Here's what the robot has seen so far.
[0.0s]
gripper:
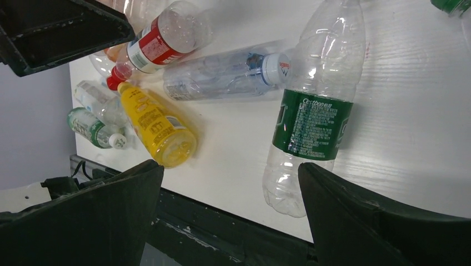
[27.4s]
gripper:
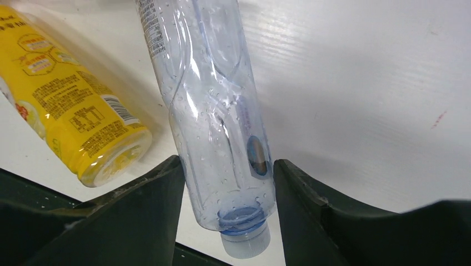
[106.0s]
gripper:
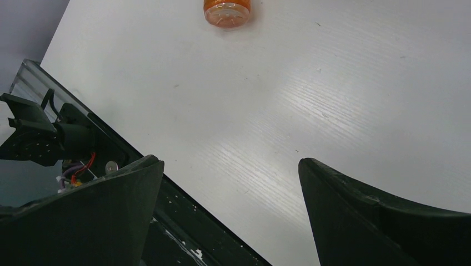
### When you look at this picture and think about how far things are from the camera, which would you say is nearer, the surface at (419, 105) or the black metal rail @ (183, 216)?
the surface at (419, 105)

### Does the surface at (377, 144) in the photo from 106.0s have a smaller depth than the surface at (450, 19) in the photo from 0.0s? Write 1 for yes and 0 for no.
0

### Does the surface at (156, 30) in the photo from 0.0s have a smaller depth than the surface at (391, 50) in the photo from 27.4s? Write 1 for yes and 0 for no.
0

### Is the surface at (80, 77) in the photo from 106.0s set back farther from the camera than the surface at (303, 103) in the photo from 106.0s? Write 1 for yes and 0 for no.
1

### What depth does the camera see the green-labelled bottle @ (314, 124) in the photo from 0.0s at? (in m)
0.203m

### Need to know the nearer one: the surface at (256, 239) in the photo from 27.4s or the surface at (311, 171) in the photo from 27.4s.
the surface at (256, 239) in the photo from 27.4s

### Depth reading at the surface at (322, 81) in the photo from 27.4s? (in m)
0.200m

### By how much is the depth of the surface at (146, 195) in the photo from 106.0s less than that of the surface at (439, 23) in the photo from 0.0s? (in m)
0.067m

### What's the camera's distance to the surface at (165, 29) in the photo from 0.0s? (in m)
0.315m

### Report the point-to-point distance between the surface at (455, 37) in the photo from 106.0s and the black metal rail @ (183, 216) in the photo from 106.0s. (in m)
0.410m

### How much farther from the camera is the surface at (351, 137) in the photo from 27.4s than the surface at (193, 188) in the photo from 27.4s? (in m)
0.079m

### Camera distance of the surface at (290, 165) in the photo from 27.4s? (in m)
0.126m

